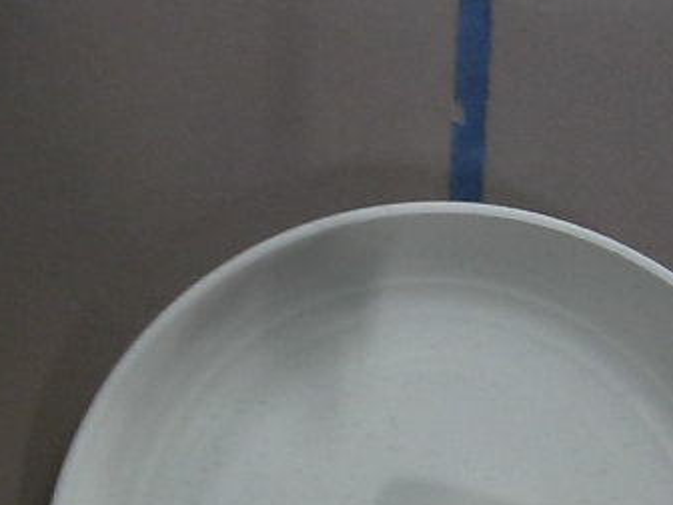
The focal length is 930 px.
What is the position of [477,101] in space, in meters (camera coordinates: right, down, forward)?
(0.039, -0.042, 0.263)

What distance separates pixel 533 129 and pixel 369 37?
53 mm

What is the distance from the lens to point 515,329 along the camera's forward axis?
0.253 meters

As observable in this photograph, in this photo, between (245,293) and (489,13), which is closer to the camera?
(245,293)

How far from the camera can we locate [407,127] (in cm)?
26.1

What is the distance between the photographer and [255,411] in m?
0.245

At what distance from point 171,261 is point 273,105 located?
52mm

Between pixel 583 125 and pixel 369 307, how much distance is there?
8.0cm

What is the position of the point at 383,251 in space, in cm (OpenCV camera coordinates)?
(1.2, 0.0, 23.7)

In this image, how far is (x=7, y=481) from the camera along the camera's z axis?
245 mm

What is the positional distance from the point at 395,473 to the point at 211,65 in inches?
4.80

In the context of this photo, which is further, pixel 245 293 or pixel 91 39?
pixel 91 39

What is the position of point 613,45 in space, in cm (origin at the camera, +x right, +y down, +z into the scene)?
(7.8, -5.8, 26.7)

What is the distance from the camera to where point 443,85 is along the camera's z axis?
0.262 meters

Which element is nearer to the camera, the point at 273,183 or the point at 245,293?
the point at 245,293

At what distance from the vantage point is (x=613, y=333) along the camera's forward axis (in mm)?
251

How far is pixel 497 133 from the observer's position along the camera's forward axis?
0.862ft

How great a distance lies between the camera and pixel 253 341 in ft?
0.789

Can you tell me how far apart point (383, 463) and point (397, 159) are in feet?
0.271

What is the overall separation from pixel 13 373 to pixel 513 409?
0.442 feet

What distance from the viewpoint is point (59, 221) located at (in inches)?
9.88
